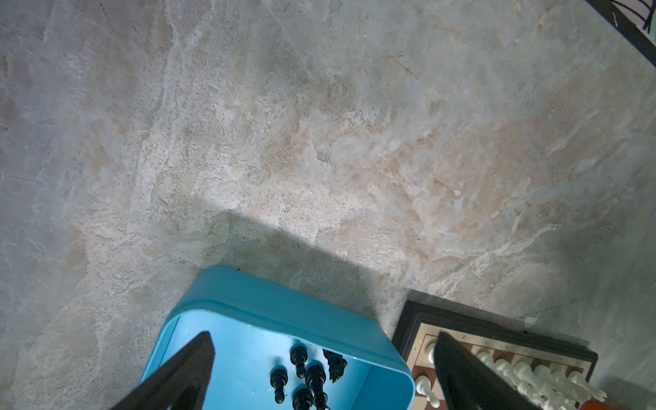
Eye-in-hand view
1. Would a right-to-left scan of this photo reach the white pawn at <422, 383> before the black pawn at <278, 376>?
yes
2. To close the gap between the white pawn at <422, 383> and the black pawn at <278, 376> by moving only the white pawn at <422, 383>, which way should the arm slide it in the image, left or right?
left
